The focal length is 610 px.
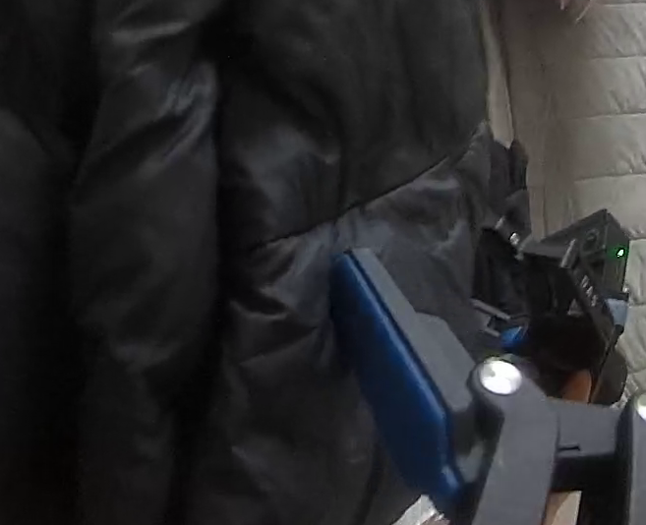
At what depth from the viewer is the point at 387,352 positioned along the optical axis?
0.100m

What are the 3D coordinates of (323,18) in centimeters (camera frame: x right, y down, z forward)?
(0.1, -4.4, 10.4)

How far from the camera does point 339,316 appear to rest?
0.384 feet

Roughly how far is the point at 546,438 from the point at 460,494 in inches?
0.52

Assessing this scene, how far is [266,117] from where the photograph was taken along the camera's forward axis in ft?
0.348

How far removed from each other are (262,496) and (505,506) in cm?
5.2

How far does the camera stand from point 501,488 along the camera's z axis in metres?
0.069

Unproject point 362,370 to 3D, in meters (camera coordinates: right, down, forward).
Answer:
(0.008, 0.020, 0.110)

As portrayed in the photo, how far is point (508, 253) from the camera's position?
1.350 feet

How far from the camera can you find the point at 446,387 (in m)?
0.089

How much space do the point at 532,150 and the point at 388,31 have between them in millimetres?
1400

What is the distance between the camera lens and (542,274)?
14.99 inches

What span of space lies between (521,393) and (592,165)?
143.9 centimetres

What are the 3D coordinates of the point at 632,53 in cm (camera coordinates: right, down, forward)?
(83.6, -45.0, 135.3)

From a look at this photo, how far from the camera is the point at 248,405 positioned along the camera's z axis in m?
0.105

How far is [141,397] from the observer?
0.099 metres
